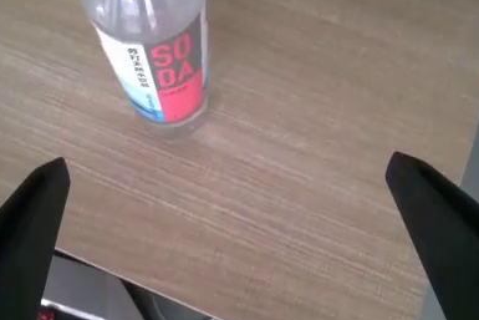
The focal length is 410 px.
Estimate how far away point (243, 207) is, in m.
0.315
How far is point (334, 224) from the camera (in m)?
0.311
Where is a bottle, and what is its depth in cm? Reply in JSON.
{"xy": [142, 0], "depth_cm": 15.6}
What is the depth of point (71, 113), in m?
0.333
